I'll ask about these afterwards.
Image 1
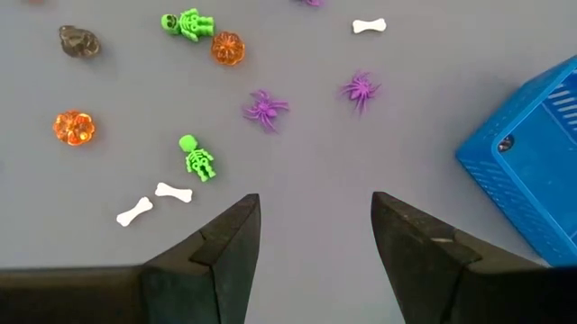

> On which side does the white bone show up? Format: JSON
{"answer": "left"}
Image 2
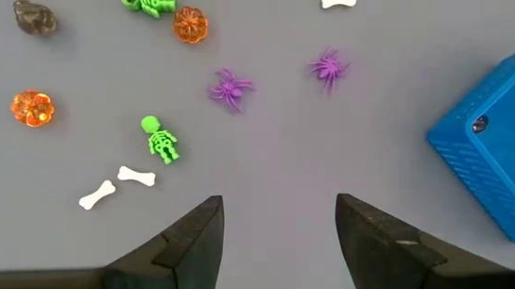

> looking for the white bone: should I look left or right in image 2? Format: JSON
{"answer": "left"}
